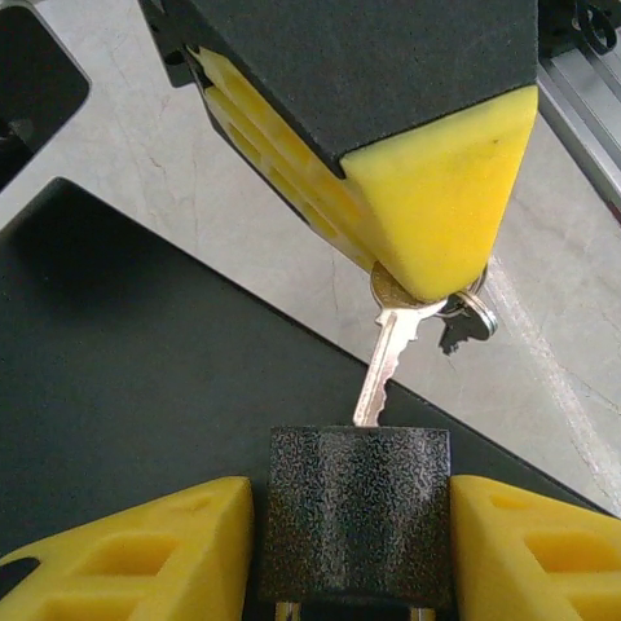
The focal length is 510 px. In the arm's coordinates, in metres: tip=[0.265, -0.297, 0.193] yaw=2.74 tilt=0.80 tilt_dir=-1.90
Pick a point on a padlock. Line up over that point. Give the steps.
Padlock: at (356, 498)
Spot straight below the gripper: (350, 504)
Offset right in the image ≈ 0.001 m
Offset up in the image ≈ 0.001 m
Image right, in the arm's axes = (cos(yaw), sin(yaw)) = (cos(2.74), sin(2.74)) = (-0.920, 0.391)
Image up, in the arm's axes = (-sin(yaw), cos(yaw)) = (-0.391, -0.920)
Move = offset right * image right + offset up * image up = 0.001 * (-0.920, 0.391) + 0.001 * (-0.391, -0.920) = (-0.001, -0.001) m
New position = tip + move = (0.265, -0.297) + (-0.001, -0.001) = (0.264, -0.298) m
Distance to move = sqrt((-0.001)^2 + (-0.001)^2) = 0.001 m
Lined up to begin with (within 0.02 m)? 0.001 < 0.02, so yes
